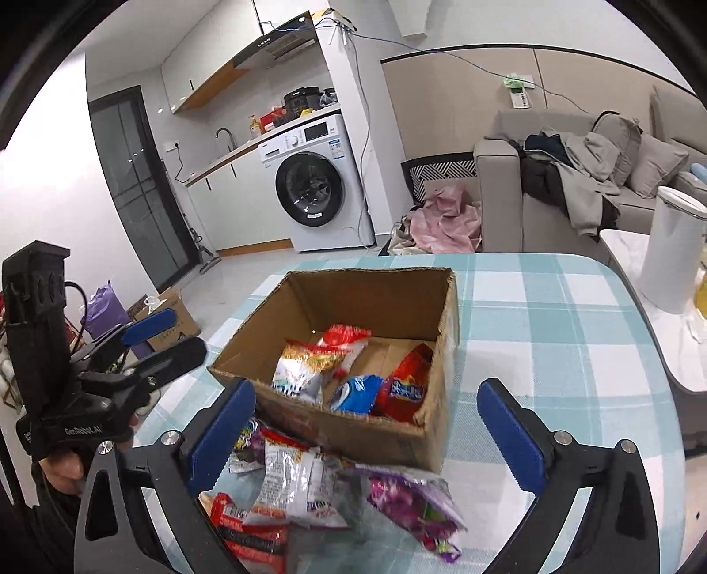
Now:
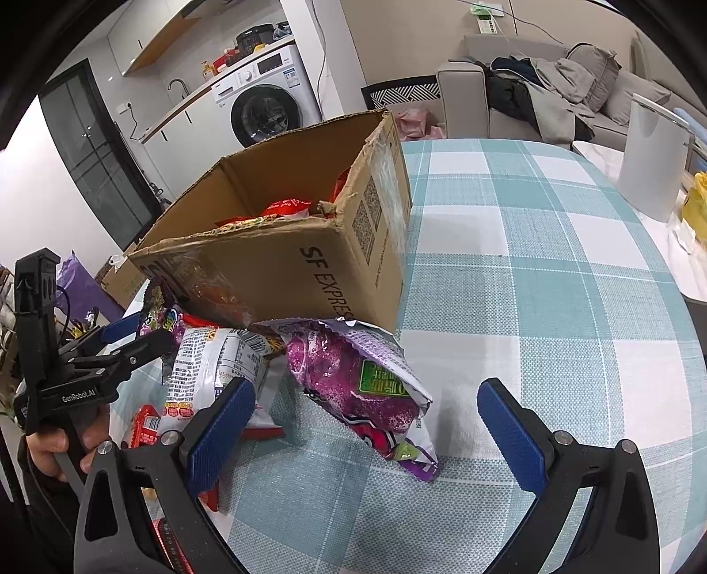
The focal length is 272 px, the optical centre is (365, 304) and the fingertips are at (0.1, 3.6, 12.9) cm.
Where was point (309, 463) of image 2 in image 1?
[366, 549]
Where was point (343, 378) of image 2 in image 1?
[412, 510]
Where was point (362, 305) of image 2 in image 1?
[425, 459]
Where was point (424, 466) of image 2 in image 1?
[452, 555]
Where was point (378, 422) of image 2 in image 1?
[431, 534]
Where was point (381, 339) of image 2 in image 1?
[438, 486]
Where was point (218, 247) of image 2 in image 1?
[329, 421]
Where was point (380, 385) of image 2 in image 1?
[436, 516]
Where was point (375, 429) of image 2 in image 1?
[428, 537]
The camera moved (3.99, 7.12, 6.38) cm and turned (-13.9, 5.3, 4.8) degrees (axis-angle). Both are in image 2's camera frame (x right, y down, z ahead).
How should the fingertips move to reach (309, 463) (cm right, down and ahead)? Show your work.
Match in image 1: (366, 549)
Lens distortion: too large to triangulate
Depth: about 16.2 cm
Right of the camera: about -3.9 cm
Down from the camera: about 11.1 cm
Offset = (right, down, depth) - fingertips = (-3.9, 11.1, 16.2) - (0.1, 3.6, 12.9) = (-4.0, 7.5, 3.3) cm
Would the fingertips close on that exact spot? no
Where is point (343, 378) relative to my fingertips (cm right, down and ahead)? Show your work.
Match in image 1: (412, 510)
Lens distortion: too large to triangulate
Depth: about 11.9 cm
Right of the camera = (x - centre x) * depth / focal length = (343 - 365) * 11.9 / 272 = -1.0 cm
Down from the camera = (y - centre y) * depth / focal length = (378 - 304) * 11.9 / 272 = 3.2 cm
Offset = (right, down, depth) - fingertips = (-1.0, 3.2, 11.9) - (0.1, 3.6, 12.9) = (-1.1, -0.4, -1.0) cm
Would the fingertips close on that exact spot? yes
